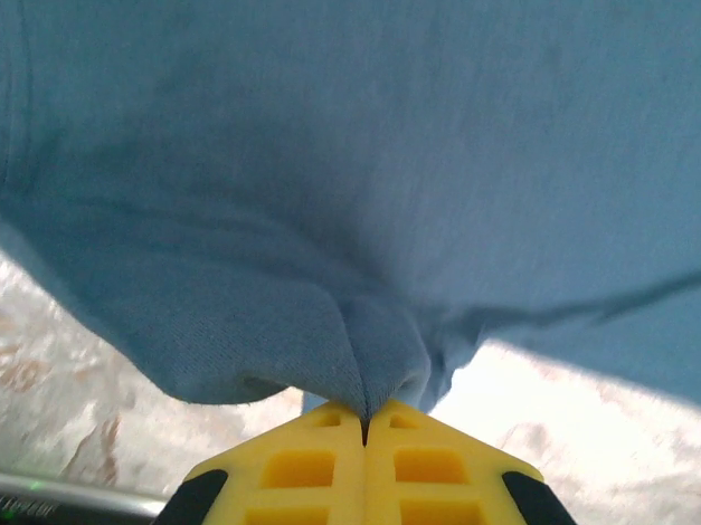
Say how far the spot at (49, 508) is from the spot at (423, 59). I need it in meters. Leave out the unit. 0.293
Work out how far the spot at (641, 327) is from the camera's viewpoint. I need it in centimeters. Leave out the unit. 23.9
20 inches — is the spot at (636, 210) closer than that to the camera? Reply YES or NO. YES
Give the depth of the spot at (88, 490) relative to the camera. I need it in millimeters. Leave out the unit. 229
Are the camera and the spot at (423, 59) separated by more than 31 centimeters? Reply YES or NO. NO
